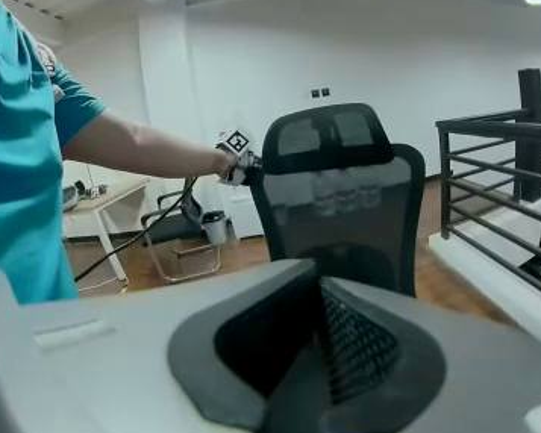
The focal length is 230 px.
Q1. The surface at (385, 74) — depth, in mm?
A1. 2180 mm from the camera.

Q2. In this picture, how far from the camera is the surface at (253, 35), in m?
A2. The depth is 2.206 m.

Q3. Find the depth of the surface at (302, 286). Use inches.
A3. Depth: 4.2 in.

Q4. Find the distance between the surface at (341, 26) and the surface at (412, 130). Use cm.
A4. roughly 163.6 cm

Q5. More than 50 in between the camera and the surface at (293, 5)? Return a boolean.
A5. true

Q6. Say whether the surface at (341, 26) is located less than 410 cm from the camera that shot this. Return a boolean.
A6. true

